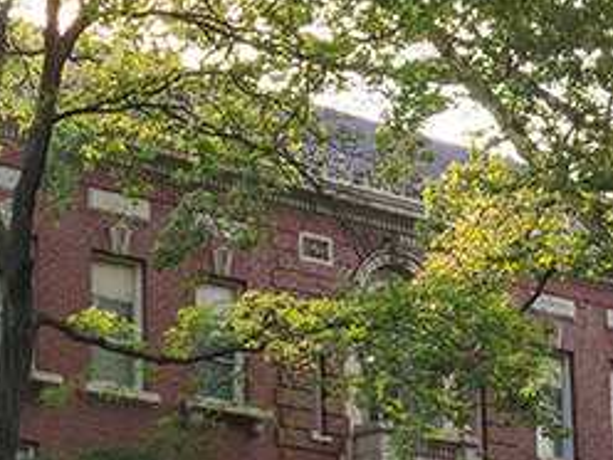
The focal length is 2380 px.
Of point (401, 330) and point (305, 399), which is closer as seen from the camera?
point (401, 330)

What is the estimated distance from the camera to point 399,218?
1740 inches

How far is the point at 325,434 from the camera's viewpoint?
42.6 metres

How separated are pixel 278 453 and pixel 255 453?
59 centimetres

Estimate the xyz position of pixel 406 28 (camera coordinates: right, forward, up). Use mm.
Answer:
(984, 23683, 1984)

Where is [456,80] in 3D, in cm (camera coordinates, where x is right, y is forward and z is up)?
(179, 2883, 179)

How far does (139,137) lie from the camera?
27.5 metres

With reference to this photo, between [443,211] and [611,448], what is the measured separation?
15440 mm

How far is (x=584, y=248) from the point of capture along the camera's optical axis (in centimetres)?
3208

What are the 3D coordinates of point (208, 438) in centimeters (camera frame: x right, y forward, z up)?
(-149, 3617, -318)

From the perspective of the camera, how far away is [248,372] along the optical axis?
41548mm

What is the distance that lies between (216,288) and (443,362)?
15.0 m

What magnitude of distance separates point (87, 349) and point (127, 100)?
47.9 feet

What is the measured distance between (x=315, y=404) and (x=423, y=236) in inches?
355

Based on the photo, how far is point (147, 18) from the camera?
24.1 meters

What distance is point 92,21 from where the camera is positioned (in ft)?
75.4

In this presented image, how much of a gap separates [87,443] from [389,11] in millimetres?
16302

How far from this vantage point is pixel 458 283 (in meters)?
30.0

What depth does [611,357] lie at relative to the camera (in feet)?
161
